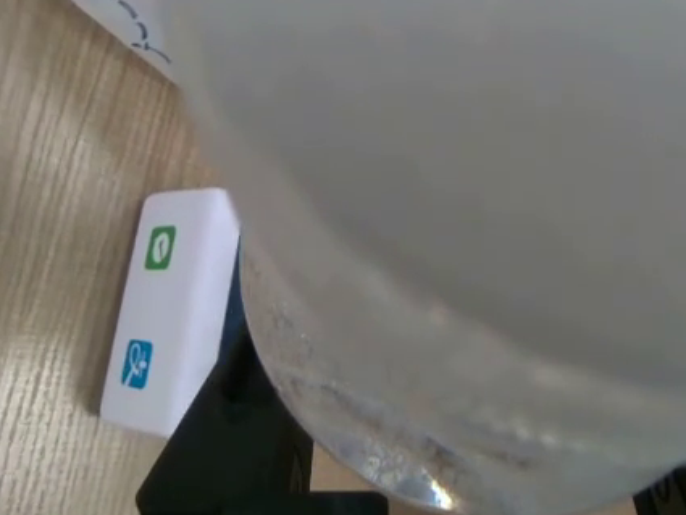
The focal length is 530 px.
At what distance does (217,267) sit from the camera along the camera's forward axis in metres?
0.205

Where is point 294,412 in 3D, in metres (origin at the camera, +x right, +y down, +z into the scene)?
(-0.007, 0.024, 0.084)

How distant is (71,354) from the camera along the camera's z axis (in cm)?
20.5

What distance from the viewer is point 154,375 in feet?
0.666

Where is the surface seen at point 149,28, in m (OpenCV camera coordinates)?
(-0.072, -0.087, 0.210)

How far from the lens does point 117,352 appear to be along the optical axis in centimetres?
21.2

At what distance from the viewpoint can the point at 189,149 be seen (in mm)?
237

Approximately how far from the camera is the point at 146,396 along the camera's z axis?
0.664 ft

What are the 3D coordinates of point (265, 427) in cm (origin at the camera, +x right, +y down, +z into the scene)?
(-1.2, 2.6, 8.2)

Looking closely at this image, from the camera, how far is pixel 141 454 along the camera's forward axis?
0.222m

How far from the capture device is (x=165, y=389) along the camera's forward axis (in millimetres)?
200

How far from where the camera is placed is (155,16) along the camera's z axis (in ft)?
0.688
